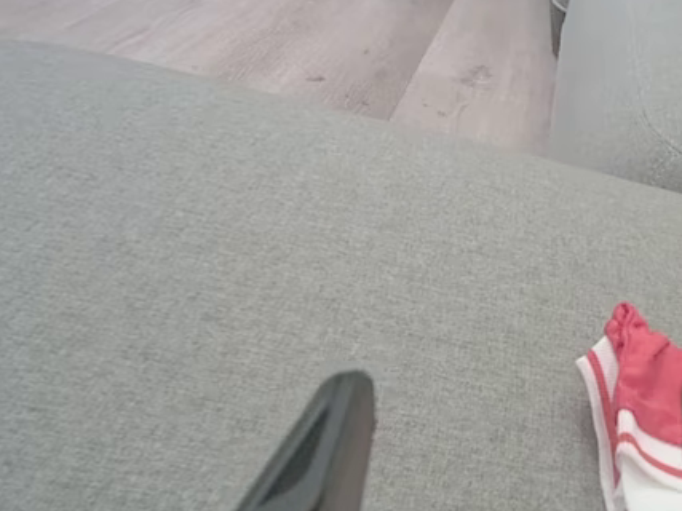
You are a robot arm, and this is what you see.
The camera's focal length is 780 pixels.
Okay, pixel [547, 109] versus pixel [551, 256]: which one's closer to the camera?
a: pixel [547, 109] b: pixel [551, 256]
b
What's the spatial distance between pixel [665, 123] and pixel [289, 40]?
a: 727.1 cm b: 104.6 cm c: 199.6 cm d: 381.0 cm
b
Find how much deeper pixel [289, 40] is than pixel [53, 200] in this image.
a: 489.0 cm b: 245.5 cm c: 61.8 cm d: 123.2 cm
d
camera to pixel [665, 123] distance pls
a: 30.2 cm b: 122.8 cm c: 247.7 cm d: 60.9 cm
d
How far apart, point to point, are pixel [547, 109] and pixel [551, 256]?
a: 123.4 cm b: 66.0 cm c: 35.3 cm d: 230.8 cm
a
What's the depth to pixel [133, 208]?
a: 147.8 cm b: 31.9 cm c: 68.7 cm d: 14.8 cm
b
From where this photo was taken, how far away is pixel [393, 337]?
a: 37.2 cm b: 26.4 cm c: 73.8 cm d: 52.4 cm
b
